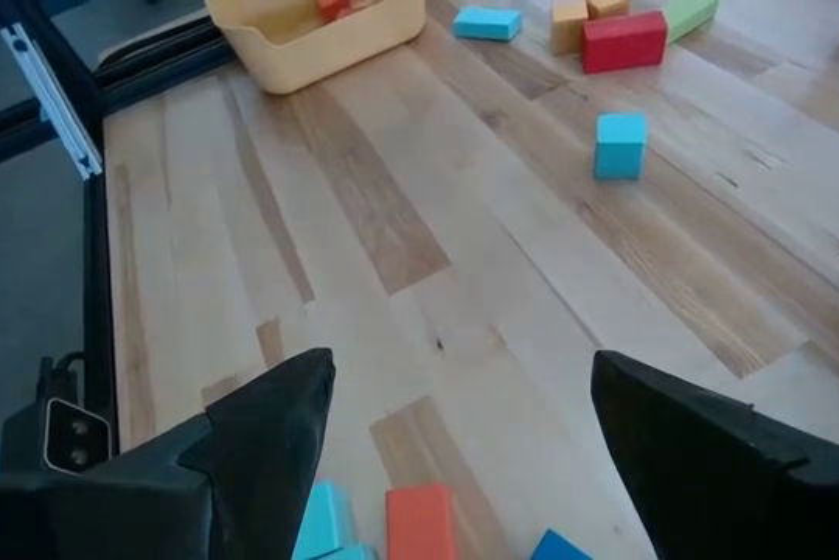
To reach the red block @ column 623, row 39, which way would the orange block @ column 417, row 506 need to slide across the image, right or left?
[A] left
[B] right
B
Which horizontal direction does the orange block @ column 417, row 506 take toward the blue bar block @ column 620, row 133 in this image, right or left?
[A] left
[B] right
B
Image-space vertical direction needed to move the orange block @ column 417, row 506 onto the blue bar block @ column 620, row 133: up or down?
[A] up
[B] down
A
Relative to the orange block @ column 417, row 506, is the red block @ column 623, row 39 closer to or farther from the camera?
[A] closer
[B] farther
B
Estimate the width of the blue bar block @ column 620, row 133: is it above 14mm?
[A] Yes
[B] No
A
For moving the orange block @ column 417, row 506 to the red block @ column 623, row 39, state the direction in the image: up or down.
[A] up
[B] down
A
